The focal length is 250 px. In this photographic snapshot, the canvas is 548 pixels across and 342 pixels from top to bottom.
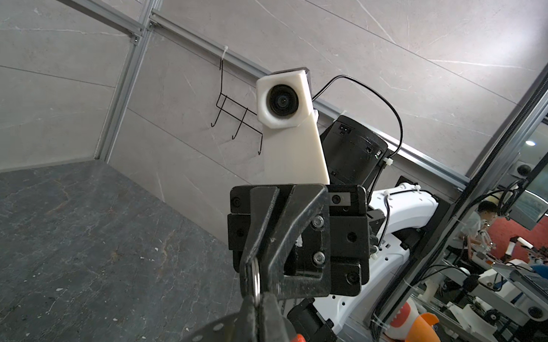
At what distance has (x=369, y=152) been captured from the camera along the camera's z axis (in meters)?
0.243

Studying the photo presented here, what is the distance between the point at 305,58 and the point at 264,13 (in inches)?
6.67

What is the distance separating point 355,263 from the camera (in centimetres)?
17.1

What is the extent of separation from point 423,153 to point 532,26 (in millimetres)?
345

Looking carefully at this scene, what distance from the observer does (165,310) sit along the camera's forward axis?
0.472 m

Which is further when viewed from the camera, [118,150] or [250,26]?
[118,150]

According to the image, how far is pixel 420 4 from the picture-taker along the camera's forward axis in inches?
25.13

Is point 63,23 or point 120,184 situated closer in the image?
point 63,23

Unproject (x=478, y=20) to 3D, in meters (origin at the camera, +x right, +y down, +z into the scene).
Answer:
(0.486, -0.335, 0.622)

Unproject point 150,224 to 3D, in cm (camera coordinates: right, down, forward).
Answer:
(-33.8, 13.6, 66.1)

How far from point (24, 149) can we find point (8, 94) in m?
0.142

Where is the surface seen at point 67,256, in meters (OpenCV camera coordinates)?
(-0.399, 0.153, 0.459)

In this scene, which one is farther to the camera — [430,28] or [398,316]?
[398,316]

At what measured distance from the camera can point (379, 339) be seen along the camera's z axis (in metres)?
0.731

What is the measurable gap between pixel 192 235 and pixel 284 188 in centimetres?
62.0

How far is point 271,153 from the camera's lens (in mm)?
190

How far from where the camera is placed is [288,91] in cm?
16.8

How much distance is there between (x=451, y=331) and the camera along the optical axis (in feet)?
3.483

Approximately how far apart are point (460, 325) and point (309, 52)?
3.801 feet

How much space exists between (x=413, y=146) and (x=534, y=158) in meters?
0.240

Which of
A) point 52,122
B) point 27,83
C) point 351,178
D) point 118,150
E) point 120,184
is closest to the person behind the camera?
point 351,178

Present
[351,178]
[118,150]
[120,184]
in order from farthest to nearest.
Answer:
[118,150] > [120,184] > [351,178]

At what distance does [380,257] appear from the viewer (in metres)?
0.461
